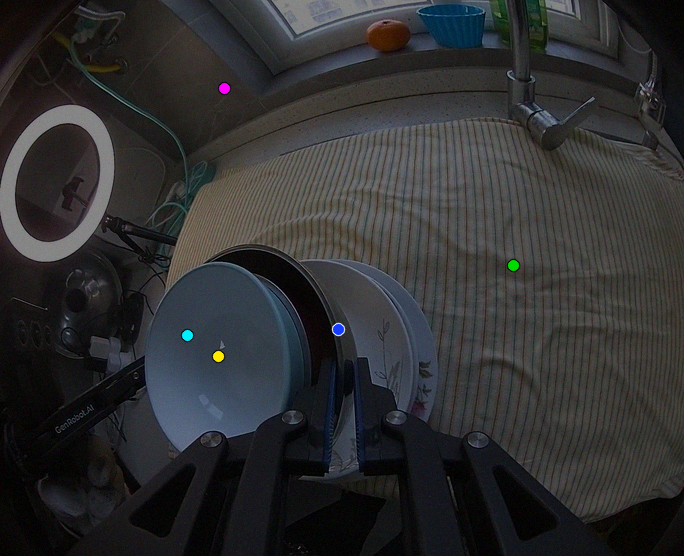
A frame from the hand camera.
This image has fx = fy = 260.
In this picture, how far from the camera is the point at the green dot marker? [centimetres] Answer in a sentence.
It's about 19.6 centimeters away.
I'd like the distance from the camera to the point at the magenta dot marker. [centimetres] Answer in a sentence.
The point at the magenta dot marker sits about 36.2 centimeters away.
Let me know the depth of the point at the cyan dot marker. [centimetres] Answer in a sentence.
Its depth is about 14.1 centimeters.
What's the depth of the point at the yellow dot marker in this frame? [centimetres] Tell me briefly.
14.2 centimeters, roughly.
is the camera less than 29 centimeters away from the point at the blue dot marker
yes
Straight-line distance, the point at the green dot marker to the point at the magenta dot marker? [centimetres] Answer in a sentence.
It comes to 56.9 centimeters.
